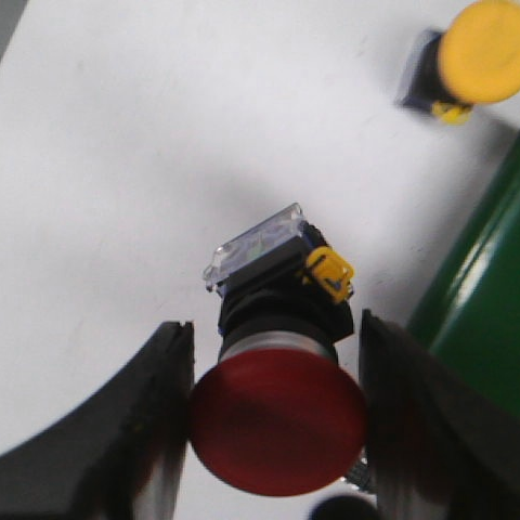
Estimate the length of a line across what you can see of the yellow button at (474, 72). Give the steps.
Physical size ≈ 3.4 cm
Endpoints: (448, 28), (492, 103)
Apparent size = √((492 − 448)² + (103 − 28)²) = 87 px
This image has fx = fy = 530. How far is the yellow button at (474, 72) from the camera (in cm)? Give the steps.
Distance = focal length × physical size ÷ apparent size = 530 × 3.4 ÷ 87 = 20.7 cm
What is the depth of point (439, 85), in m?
0.235
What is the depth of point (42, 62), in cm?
27.1
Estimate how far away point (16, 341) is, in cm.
29.2
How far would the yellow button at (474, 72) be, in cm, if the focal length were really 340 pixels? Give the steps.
Distance = focal length × physical size ÷ apparent size = 340 × 3.4 ÷ 87 = 13.3 cm
